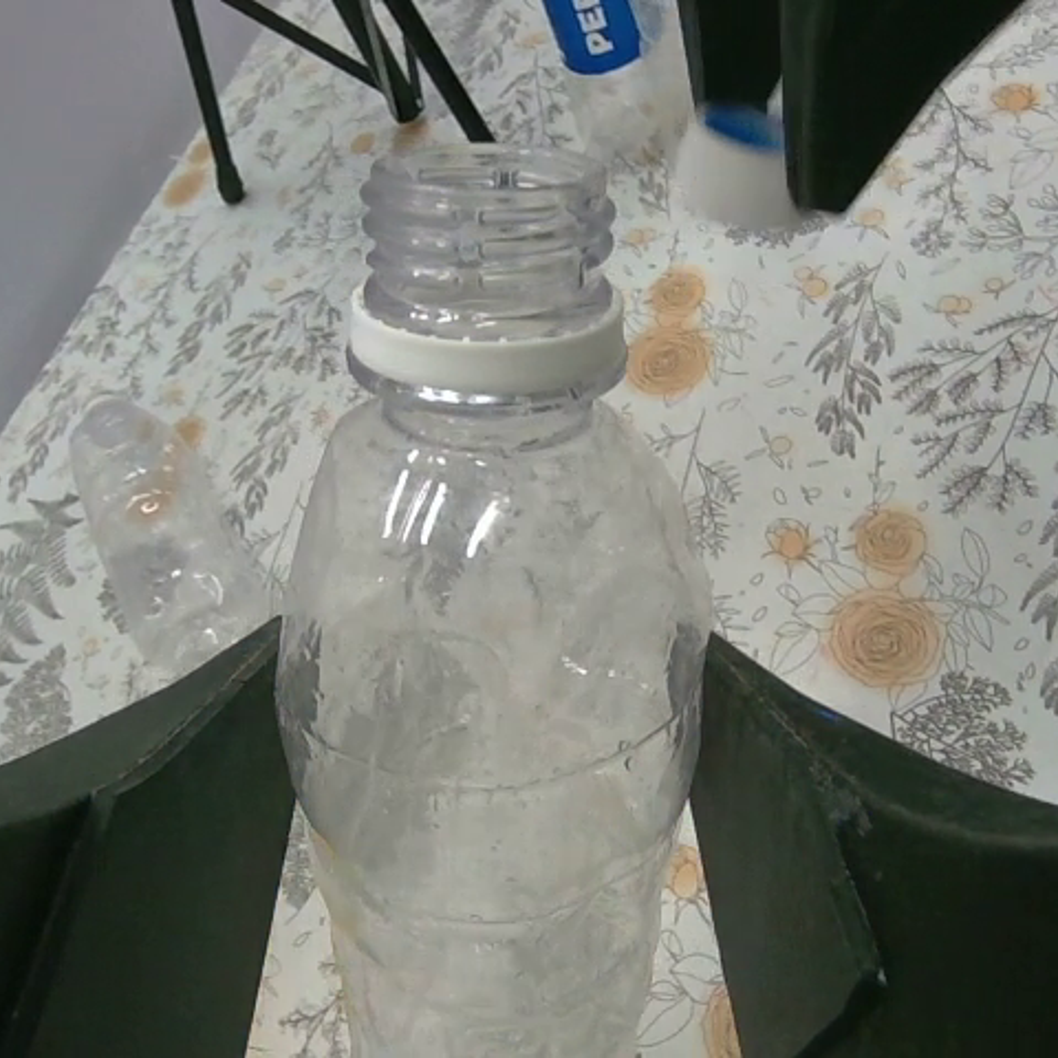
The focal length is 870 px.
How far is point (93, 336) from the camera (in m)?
0.627
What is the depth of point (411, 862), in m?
0.101
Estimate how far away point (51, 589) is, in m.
0.519
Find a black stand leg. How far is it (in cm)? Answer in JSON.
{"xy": [228, 181], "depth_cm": 62.2}
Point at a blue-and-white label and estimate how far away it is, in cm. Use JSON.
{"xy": [605, 49], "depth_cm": 43.1}
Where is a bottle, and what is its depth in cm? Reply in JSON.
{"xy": [184, 578], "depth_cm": 48.0}
